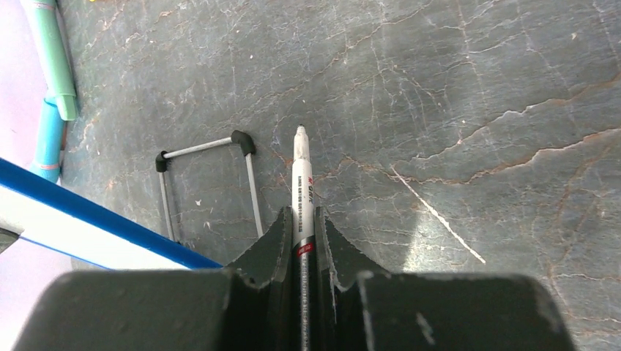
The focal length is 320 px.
| measured depth of pixel column 591, row 280 | 5.2 inches |
| camera range to pixel column 564, row 80 | 5.1 inches |
| farther object (pixel column 79, row 82 | pixel column 140, row 154) | pixel column 79, row 82 |
| more distant: pixel column 29, row 262 or pixel column 529, row 208 | pixel column 29, row 262 |
| est. distance pixel column 463, row 88 to pixel column 564, row 80 | 1.5 inches |
